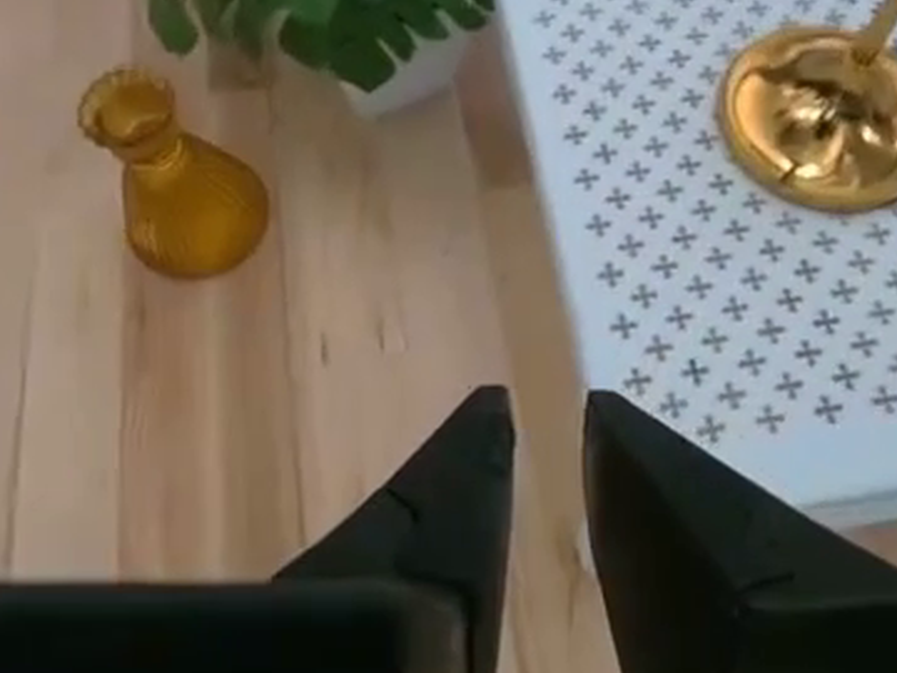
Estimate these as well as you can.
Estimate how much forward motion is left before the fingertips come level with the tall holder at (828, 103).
15.1 centimeters.
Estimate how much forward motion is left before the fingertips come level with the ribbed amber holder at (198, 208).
26.4 centimeters.
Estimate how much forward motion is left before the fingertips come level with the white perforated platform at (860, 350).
10.5 centimeters.
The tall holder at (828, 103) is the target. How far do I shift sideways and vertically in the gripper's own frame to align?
Right: 9.6 centimeters and up: 2.1 centimeters.
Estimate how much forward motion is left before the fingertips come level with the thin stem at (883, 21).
13.8 centimeters.
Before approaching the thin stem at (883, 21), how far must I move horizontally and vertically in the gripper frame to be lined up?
Right: 10.2 centimeters and up: 4.6 centimeters.
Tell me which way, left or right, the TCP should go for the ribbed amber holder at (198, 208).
Left.
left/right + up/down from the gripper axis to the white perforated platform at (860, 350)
Right: 9.5 centimeters and down: 3.8 centimeters.
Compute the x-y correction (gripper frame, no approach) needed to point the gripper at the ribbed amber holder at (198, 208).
Left: 13.6 centimeters and down: 4.2 centimeters.
